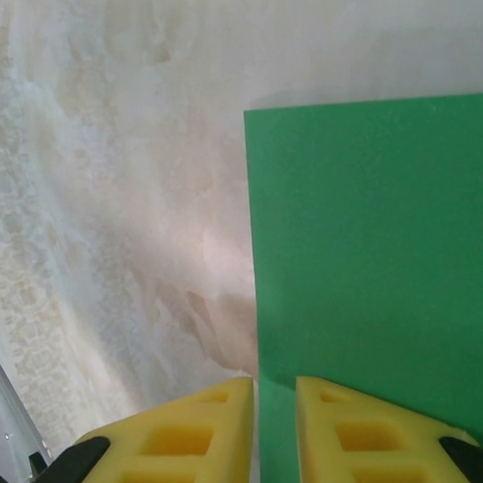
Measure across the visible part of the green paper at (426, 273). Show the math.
Real size ~ 5.3 cm
Edges: (420, 99), (431, 415)
Size in pixels = sqrt((431 - 420)**2 + (415 - 99)**2) = 316 px
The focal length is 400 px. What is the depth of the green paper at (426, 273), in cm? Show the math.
Depth = focal length * real size / size in pixels = 400 * 5.3 / 316 = 6.7 cm
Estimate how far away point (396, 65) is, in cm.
6.0
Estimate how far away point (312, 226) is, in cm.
7.8
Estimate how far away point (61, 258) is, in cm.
20.2
